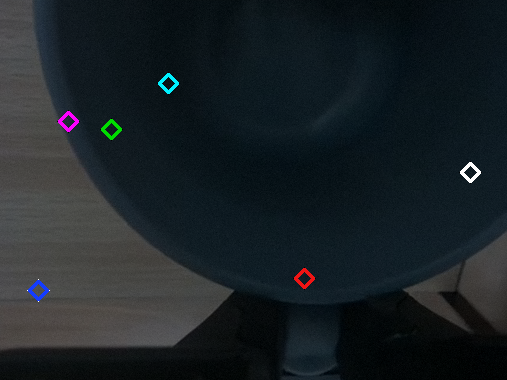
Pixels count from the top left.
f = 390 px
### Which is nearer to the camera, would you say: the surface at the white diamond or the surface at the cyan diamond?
the surface at the white diamond

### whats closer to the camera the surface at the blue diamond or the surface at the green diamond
the surface at the green diamond

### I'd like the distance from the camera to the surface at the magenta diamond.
6.5 centimetres

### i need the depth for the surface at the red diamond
7.5 centimetres

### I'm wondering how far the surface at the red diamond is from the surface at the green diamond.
4.8 centimetres

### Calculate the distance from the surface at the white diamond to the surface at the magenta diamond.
8.1 centimetres

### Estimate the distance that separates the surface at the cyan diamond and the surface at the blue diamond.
16.5 centimetres

